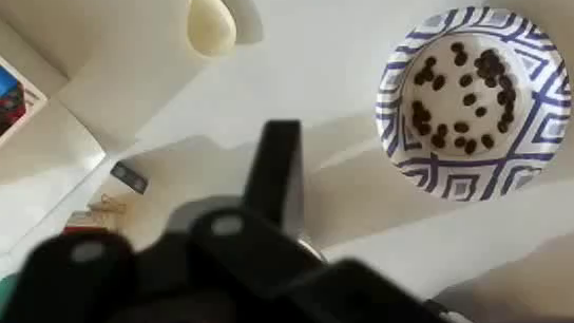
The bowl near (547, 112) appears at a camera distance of 58.3 cm.
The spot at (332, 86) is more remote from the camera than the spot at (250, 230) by 48.0 cm.
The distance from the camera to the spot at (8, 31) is 56.9 cm.
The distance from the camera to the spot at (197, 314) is 11.8 cm.
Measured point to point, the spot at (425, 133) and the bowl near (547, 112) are 9.5 cm apart.
